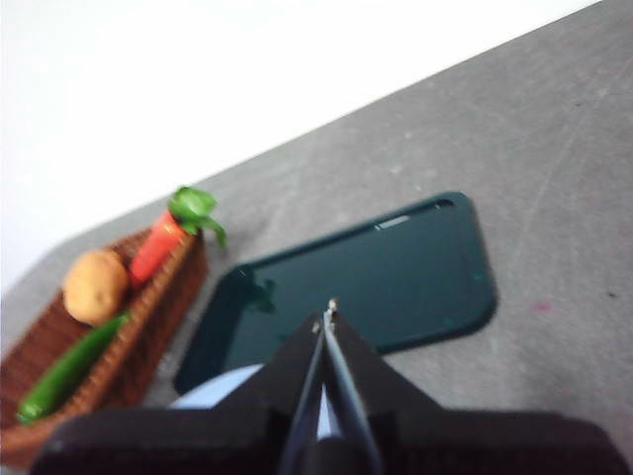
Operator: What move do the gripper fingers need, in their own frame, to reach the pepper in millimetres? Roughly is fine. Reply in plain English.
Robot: Looks like 238 mm to the left, 193 mm down and 241 mm forward.
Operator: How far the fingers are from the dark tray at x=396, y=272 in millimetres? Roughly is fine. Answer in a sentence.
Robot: Distance is 240 mm.
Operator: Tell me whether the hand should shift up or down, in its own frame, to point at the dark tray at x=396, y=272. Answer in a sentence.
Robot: To aim directly at the dark tray at x=396, y=272, the end effector must shift, in its own frame, down.
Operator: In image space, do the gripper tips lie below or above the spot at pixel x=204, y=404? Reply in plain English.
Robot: In the photo, the gripper tips are above the spot at pixel x=204, y=404.
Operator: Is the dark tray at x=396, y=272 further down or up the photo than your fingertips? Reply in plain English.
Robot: In the photo, the dark tray at x=396, y=272 appears further up.
